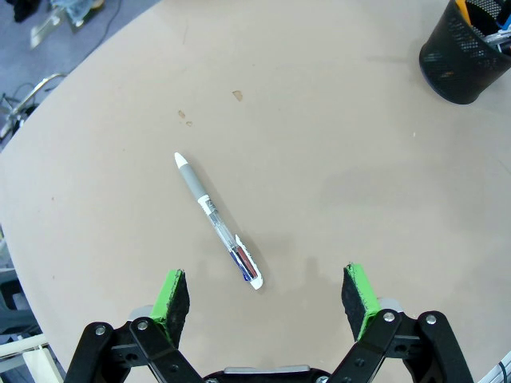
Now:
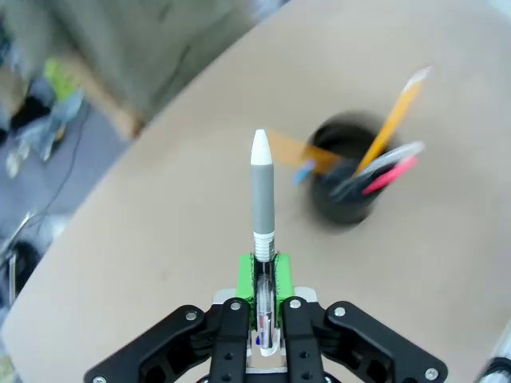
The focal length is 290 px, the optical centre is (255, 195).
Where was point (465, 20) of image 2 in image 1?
out of view
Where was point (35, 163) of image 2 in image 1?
[66, 28]
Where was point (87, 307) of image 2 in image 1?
[114, 128]
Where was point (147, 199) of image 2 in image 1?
[230, 13]
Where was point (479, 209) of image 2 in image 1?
out of view
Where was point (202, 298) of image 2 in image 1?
[282, 129]
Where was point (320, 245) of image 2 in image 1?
[430, 109]
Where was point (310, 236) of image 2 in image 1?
[422, 96]
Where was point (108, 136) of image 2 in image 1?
hidden
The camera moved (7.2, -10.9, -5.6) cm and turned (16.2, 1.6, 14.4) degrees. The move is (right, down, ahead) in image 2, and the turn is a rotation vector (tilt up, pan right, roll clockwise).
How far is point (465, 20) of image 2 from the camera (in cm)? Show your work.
In image 1: out of view, so can't triangulate
Estimated depth ≈ 39.0 cm
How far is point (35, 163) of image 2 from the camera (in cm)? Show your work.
In image 1: (66, 28)
Lens distortion: too large to triangulate
Estimated depth ≈ 165.3 cm
